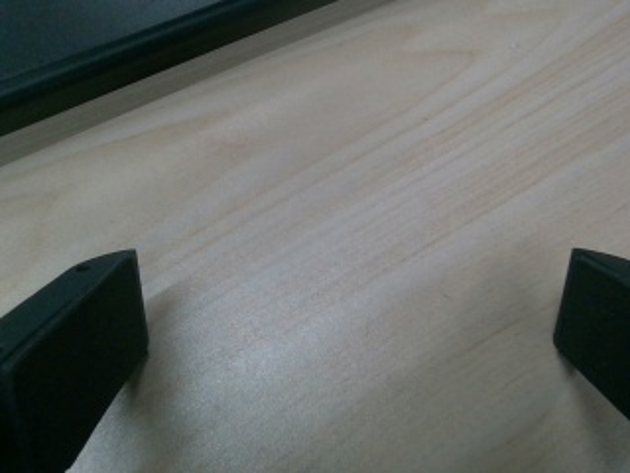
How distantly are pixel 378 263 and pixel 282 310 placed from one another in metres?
0.028

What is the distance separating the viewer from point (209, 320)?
0.339 ft

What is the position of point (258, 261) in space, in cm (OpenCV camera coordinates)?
(-1.5, 0.6, 11.1)

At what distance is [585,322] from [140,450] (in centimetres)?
8.7

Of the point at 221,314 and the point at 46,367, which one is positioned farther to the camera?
the point at 221,314

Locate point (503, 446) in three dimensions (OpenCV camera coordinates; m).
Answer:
(0.040, 0.045, 0.092)

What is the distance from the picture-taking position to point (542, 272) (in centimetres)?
11.0

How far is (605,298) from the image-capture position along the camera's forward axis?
0.072 metres

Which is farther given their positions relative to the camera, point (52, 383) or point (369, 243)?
point (369, 243)

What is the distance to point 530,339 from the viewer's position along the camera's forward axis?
10.2 centimetres

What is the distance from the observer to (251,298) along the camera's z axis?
106 millimetres

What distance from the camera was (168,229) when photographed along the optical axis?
0.114 m

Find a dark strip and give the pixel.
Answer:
(38, 89)

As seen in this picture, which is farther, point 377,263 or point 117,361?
point 377,263

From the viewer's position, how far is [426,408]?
95 millimetres

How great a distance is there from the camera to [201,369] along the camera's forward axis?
3.86 inches

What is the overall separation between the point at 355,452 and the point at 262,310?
38 mm

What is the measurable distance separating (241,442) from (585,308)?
73 millimetres
